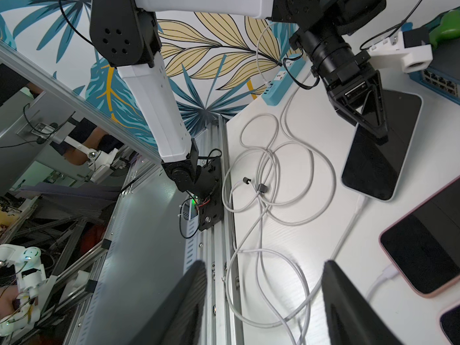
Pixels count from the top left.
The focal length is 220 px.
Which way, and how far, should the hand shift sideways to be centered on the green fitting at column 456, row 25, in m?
Roughly 0.276 meters to the right for the green fitting at column 456, row 25.
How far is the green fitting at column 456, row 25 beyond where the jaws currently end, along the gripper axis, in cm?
About 29.6 centimeters, forward only.
